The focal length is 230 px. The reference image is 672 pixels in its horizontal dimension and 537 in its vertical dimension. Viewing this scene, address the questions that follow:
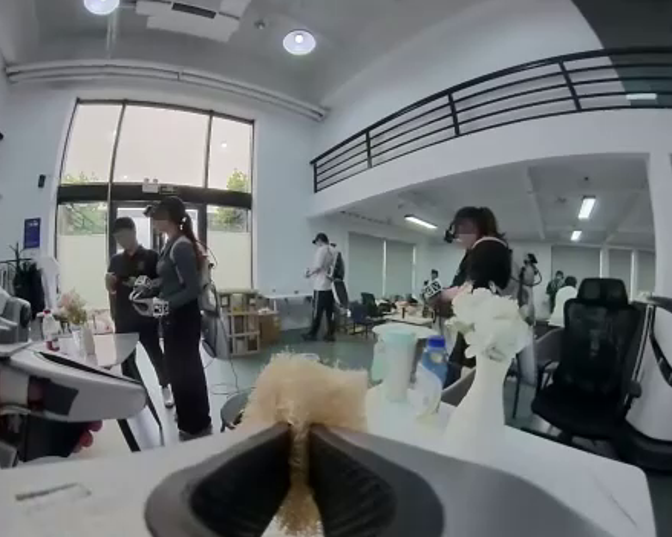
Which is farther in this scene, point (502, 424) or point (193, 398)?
point (193, 398)

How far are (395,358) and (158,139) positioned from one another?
5.181m

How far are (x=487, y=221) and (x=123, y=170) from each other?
16.705 ft

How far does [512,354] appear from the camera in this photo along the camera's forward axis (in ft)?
0.879

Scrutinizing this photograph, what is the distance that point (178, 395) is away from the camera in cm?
114.6

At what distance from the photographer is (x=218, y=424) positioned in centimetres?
133.8

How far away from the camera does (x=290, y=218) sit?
15.932ft

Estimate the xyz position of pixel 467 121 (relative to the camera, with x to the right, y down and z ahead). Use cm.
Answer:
(176.0, -198.0, 275.5)

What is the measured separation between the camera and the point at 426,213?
500.2 centimetres

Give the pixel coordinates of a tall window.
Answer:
(158, 165)

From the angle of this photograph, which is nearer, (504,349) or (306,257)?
(504,349)

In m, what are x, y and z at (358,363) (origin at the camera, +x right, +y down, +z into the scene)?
(0.345, 1.307, 3.046)

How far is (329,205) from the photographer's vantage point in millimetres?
4759

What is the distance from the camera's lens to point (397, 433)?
1.328 ft

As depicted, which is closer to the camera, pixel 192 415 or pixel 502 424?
pixel 502 424

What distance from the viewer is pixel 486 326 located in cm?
30.0

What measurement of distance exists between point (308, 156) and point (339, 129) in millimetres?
950

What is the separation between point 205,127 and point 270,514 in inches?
217.17
